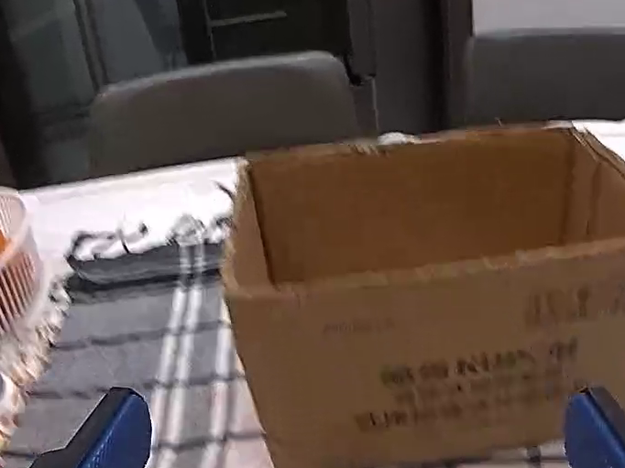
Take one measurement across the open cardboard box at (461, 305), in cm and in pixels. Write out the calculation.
Real size ~ 20.5 cm
Endpoints: (441, 133), (479, 457)
Size in pixels = sqrt((479 - 441)**2 + (457 - 133)**2) = 326 px
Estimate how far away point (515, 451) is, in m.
0.324
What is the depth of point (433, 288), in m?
0.241
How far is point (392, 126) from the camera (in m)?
1.839
